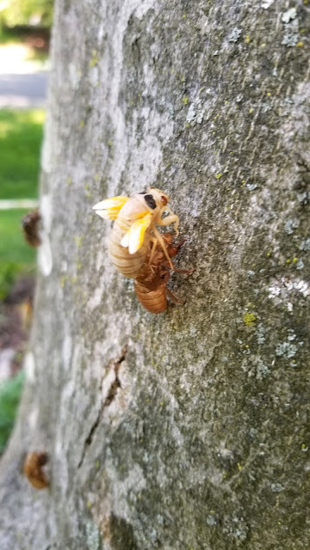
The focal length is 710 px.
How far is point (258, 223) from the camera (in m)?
0.17
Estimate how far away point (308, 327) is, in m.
0.17
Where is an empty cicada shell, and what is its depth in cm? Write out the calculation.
Location: (158, 277)
Endpoints: (148, 310), (169, 233)
Apparent size = √((169 − 148)² + (310 − 233)²) = 80 px
Real size ≈ 2.1 cm
Depth = focal length × real size ÷ apparent size = 710 × 2.1 ÷ 80 = 18.6 cm
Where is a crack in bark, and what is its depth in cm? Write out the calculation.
Location: (106, 402)
Endpoints: (78, 467), (127, 346)
Apparent size = √((127 − 78)² + (467 − 346)²) = 131 px
Real size ≈ 3.9 cm
Depth = focal length × real size ÷ apparent size = 710 × 3.9 ÷ 131 = 21.1 cm
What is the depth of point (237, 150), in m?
0.17
